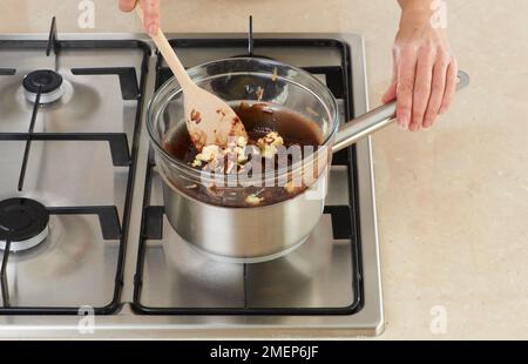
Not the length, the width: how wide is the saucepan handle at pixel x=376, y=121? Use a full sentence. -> The true width of the saucepan handle at pixel x=376, y=121 is 0.02 m.
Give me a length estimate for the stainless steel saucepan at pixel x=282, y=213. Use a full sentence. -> The physical length of the stainless steel saucepan at pixel x=282, y=213 comes to roughly 0.35 m.
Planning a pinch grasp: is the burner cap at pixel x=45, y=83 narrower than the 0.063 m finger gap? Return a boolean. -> True
